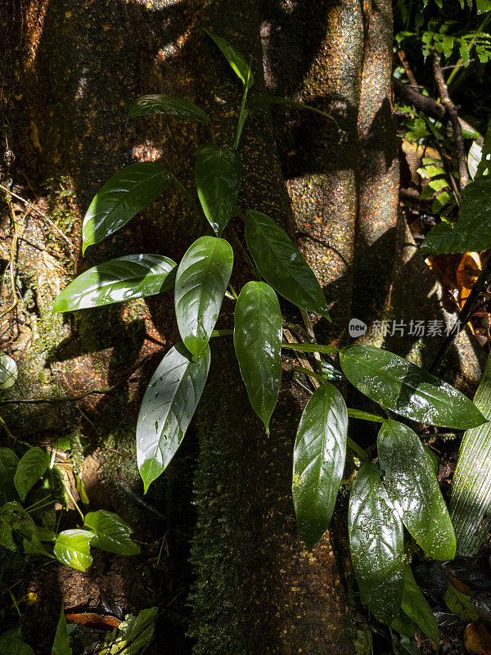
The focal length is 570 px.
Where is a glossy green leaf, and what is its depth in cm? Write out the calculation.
Pixel: (318, 461)
Edges: (308, 548), (328, 382)
Size in pixels = √((328 - 308)² + (548 - 382)²) = 167 px
Actual size ≈ 16.0 cm
Depth = focal length × actual size / size in pixels = 570 × 16.0 / 167 = 54.6 cm
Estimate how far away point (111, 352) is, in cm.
77.3
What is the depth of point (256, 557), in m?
0.654
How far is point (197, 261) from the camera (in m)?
0.544
